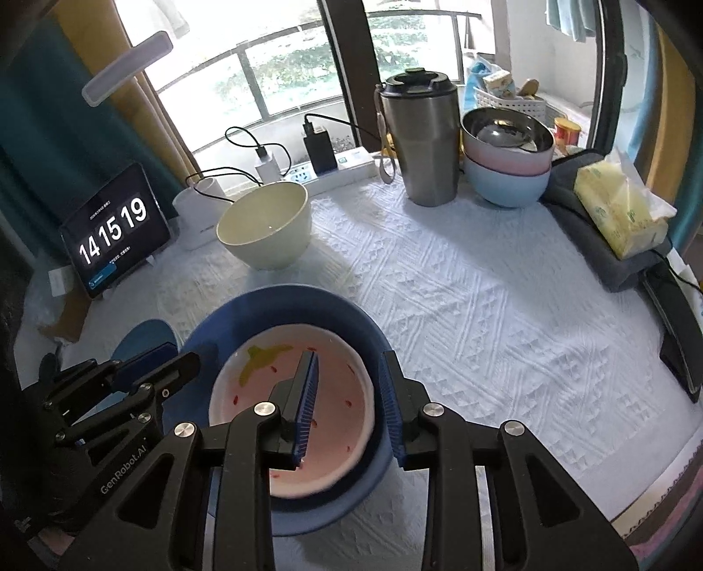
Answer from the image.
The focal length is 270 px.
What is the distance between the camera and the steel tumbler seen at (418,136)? 254 mm
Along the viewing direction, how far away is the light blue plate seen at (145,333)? 267 mm
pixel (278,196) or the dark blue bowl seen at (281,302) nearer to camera the dark blue bowl seen at (281,302)
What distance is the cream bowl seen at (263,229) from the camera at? 352 mm
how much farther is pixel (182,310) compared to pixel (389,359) 206 mm
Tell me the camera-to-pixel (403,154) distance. 290 mm
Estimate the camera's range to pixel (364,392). 156 mm
